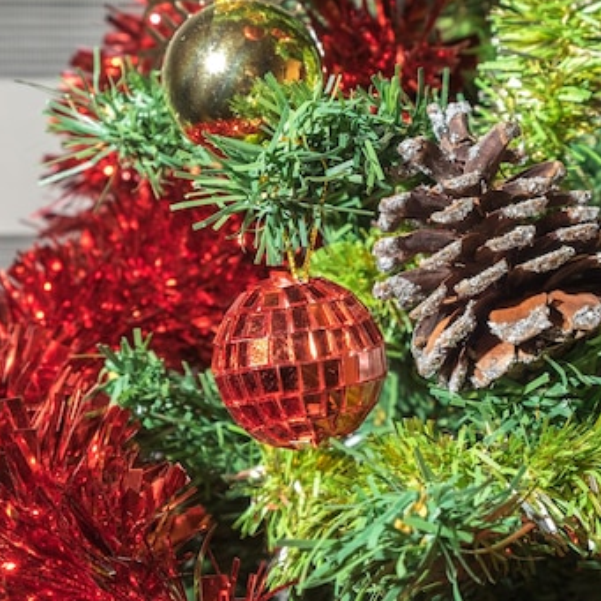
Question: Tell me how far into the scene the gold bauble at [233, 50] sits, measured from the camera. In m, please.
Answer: 0.600 metres

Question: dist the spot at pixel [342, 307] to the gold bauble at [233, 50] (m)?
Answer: 0.099 metres

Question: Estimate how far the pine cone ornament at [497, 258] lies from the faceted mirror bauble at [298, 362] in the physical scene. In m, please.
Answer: 0.074 metres

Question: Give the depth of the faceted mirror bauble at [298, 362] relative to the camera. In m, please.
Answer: 0.567 metres

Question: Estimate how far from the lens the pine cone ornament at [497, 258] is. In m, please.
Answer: 0.565 metres

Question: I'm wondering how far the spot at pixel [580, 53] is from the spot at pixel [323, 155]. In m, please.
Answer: 0.134 metres

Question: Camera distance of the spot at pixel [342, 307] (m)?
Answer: 0.581 metres

